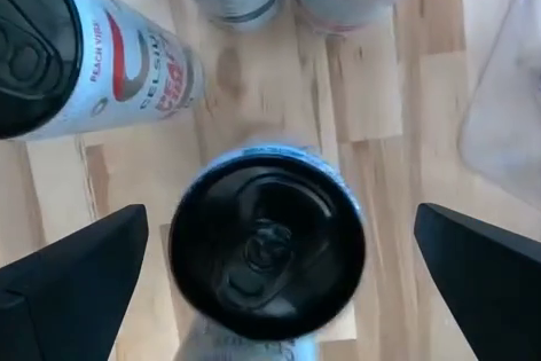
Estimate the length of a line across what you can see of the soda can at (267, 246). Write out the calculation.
Actual size ≈ 5.4 cm
Edges: (198, 177), (336, 315)
Size in the image = √((336 - 198)² + (315 - 177)²) = 195 px
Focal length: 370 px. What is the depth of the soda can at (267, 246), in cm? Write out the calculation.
Depth = focal length × actual size / size in the image = 370 × 5.4 / 195 = 10.2 cm
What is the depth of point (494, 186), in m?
0.245
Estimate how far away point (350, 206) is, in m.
0.099
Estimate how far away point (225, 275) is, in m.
0.103
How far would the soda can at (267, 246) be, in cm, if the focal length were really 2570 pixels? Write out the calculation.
Depth = focal length × actual size / size in the image = 2570 × 5.4 / 195 = 71.2 cm
